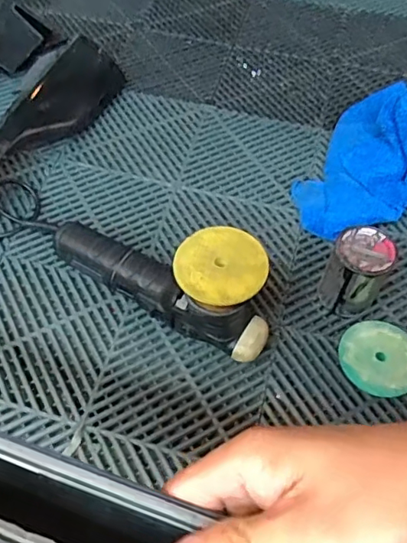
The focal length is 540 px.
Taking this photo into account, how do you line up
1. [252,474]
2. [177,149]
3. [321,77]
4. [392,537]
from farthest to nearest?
[321,77] > [177,149] > [252,474] > [392,537]

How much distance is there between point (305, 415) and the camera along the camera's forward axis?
2.125 feet

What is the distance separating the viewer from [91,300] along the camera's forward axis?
72.3 centimetres

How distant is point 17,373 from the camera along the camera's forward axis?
66.0 cm

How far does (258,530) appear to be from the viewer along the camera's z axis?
7.94 inches

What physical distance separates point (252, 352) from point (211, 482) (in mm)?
419

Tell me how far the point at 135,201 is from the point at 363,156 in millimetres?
353

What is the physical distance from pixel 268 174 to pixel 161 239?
0.688 ft

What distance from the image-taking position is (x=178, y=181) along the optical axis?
847 millimetres

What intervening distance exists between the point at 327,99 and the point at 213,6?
33.6 cm

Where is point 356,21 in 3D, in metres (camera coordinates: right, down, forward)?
(0.299, -0.493, 1.093)

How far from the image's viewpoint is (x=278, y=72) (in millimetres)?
1005

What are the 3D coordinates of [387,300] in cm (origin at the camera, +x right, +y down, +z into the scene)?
(24.7, 4.0, 74.4)

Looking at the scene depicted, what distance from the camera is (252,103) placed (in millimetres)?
959

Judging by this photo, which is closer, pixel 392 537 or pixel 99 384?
pixel 392 537

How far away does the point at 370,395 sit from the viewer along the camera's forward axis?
2.164 feet

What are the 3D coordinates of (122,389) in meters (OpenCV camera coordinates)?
(-0.100, 0.144, 0.655)

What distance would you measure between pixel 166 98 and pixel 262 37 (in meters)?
0.263

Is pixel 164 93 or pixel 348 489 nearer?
pixel 348 489

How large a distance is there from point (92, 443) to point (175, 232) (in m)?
0.325

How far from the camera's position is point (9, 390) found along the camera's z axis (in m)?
0.646

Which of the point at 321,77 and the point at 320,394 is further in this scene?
the point at 321,77

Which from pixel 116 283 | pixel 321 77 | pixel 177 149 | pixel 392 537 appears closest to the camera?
pixel 392 537
